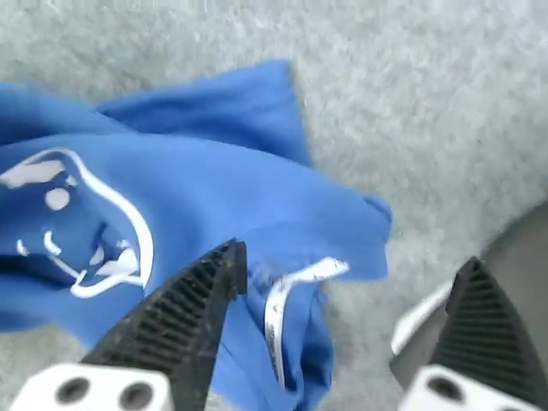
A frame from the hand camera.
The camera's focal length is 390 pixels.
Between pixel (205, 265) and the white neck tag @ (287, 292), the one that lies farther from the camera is the white neck tag @ (287, 292).
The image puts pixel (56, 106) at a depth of 17.9cm.
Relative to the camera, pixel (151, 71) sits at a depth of 17.8cm.
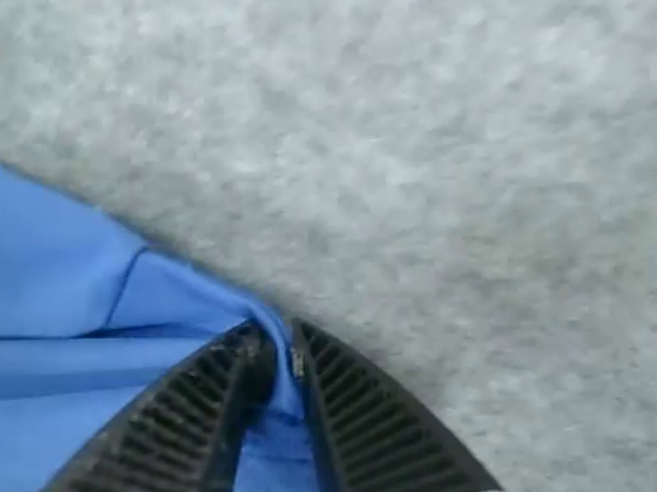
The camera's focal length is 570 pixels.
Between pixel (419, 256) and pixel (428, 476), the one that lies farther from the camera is pixel (419, 256).
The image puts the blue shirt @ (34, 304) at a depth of 14.1cm.
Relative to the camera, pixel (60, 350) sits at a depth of 14.2cm.
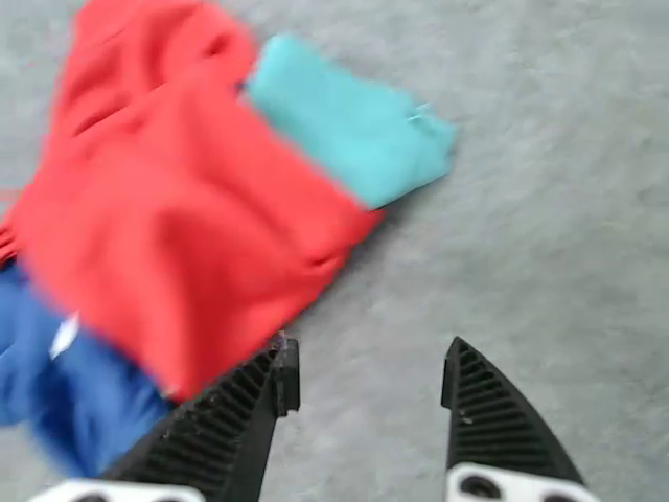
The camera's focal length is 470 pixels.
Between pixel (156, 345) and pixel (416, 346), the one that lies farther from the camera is pixel (416, 346).
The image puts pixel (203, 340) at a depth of 22.1cm.
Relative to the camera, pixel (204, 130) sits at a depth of 22.0cm.
